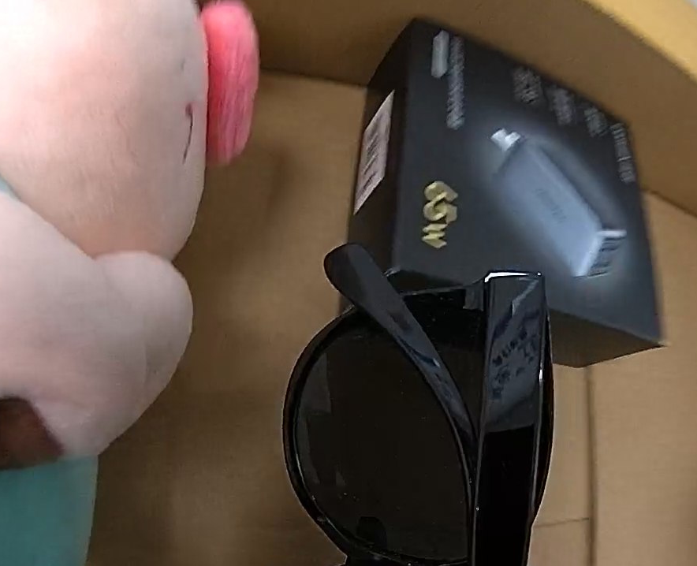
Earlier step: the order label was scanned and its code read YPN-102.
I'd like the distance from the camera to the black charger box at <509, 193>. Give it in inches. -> 5.2 inches
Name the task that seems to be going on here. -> Picking or packing assorted items
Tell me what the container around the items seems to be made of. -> It seems to be made of brown cardboard.
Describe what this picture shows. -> A pair of black sunglasses, a black box marked 65W and a pale plush-looking object with a pink part sit in a brown container.
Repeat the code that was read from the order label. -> YPN-102
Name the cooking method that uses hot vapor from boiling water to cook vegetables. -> Steaming
